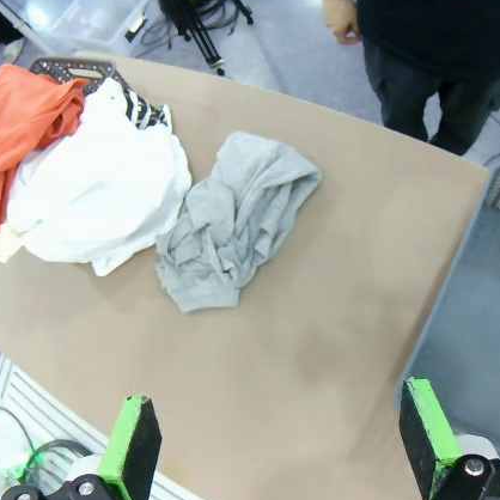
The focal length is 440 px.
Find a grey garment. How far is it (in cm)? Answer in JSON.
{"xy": [238, 215], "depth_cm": 55.7}
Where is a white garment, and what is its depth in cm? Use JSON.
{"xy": [95, 197], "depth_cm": 51.6}
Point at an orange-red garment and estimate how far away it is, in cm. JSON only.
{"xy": [28, 111], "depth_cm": 48.5}
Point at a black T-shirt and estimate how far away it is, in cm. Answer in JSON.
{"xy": [467, 34], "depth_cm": 56.4}
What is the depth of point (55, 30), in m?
1.700
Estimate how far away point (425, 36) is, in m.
0.610
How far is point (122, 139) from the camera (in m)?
0.530
